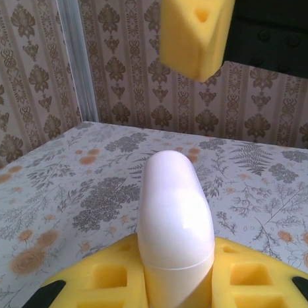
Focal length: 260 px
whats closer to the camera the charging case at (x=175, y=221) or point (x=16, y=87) the charging case at (x=175, y=221)
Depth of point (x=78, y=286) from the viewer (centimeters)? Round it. ~6 cm
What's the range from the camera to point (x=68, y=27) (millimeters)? ~751 mm
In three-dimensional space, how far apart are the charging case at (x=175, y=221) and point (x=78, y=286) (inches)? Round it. ~1 in
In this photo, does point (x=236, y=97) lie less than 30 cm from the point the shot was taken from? no
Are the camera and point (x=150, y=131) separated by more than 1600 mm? no
